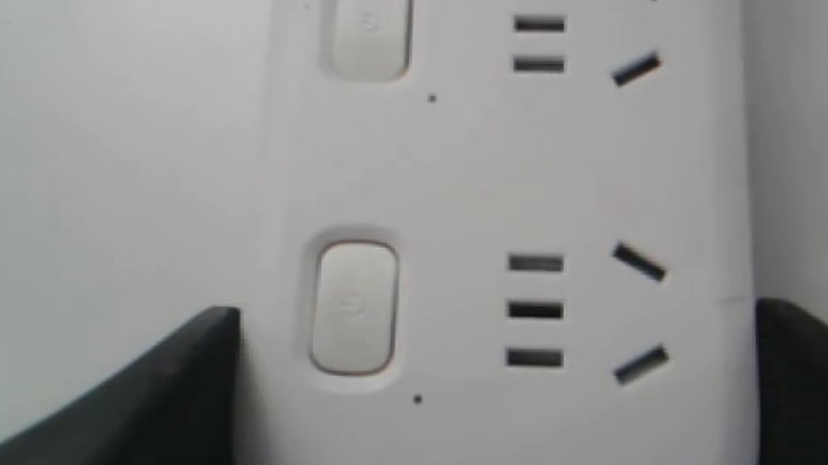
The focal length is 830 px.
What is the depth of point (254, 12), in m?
0.153
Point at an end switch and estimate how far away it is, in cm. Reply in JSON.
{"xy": [354, 305], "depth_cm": 10.2}
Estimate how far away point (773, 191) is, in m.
0.143
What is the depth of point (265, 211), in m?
0.106
